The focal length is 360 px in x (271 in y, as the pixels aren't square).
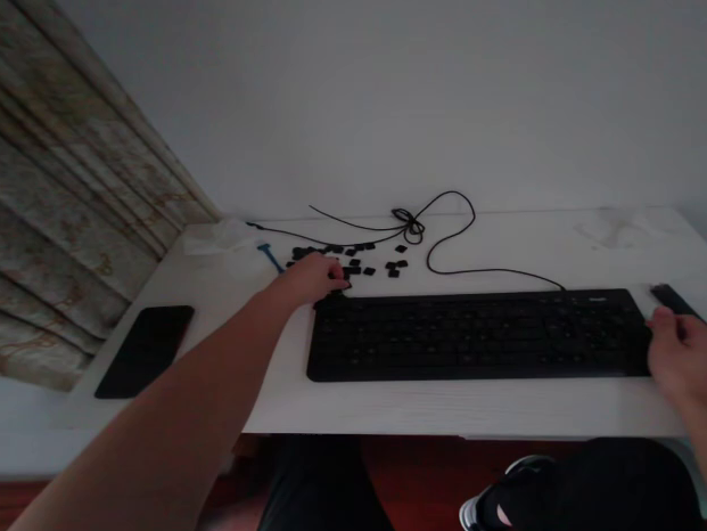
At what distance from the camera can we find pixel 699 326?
352mm

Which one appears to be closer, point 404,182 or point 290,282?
point 290,282

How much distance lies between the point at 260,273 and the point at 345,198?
227 mm

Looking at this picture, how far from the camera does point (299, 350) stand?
1.527ft

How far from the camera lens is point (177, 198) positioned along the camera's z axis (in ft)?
2.054

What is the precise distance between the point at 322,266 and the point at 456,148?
355 mm

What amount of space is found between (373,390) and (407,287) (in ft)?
0.619

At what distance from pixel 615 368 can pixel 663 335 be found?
7.2 cm

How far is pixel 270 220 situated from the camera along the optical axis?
66.4 cm

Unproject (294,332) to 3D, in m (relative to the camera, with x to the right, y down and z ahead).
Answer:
(-0.078, 0.119, 0.493)

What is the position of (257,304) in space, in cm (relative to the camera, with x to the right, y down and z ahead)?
(-10.1, 5.4, 39.0)

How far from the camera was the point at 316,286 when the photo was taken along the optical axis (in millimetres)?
468

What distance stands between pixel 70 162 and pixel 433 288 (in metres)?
0.493

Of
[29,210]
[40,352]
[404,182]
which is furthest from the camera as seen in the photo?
[404,182]

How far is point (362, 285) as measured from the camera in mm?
532

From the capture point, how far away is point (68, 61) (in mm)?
412

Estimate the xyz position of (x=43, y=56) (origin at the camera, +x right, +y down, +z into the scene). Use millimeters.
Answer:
(-310, -280, 390)

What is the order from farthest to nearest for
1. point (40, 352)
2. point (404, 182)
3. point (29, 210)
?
point (404, 182) > point (40, 352) > point (29, 210)

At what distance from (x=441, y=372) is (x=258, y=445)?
86.0 cm

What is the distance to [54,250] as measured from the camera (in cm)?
43.8

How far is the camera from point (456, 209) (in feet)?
1.910
